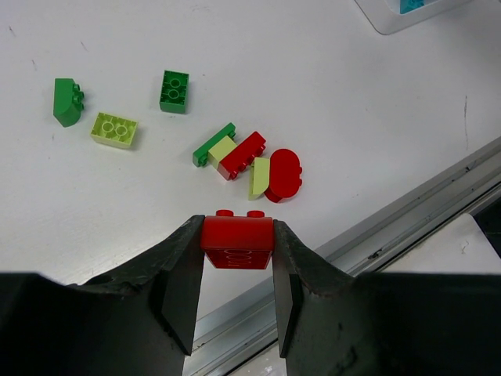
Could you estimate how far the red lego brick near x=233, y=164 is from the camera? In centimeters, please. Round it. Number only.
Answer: 37
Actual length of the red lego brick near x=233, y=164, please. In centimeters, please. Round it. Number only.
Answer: 7
